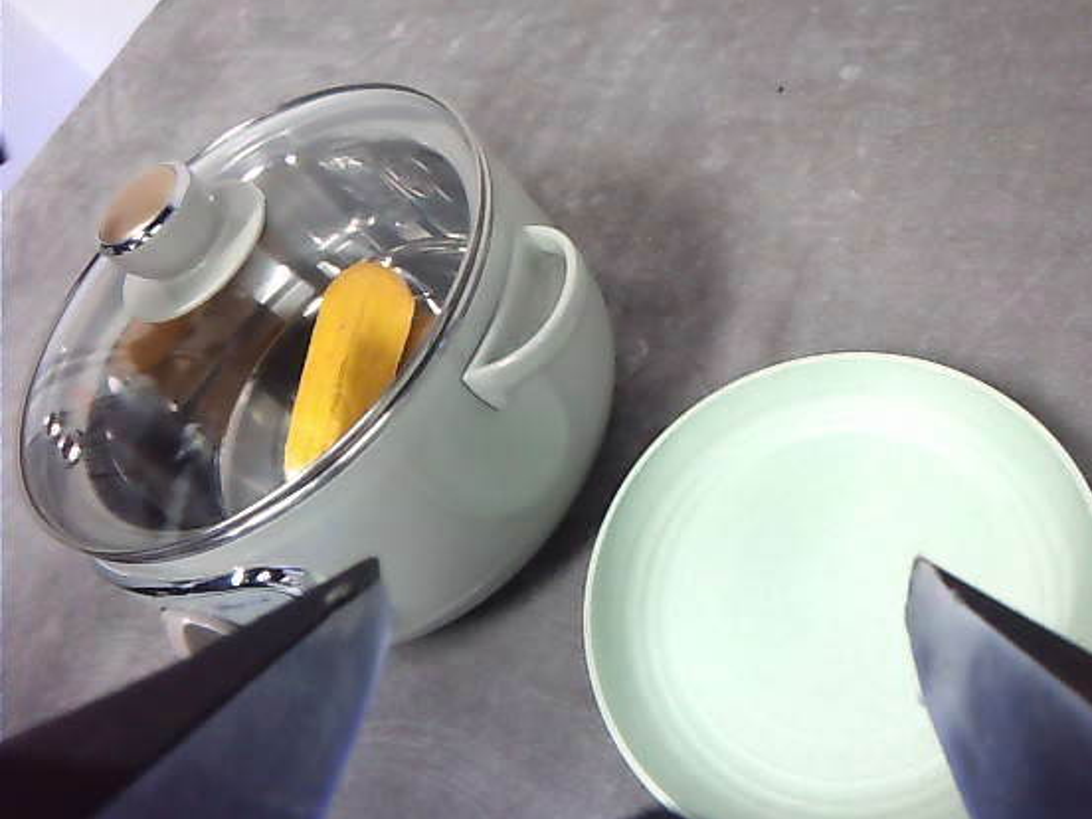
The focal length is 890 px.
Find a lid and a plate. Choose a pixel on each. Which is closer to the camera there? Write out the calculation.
Lid: at (165, 382), depth ≈ 43.6 cm
Plate: at (762, 539), depth ≈ 38.0 cm
Comparison: 38.0 < 43.6
Closer: plate
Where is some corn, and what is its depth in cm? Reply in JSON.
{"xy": [366, 311], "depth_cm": 43.8}
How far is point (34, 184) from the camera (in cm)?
88.5
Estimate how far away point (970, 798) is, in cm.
7.9
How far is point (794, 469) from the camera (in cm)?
38.8
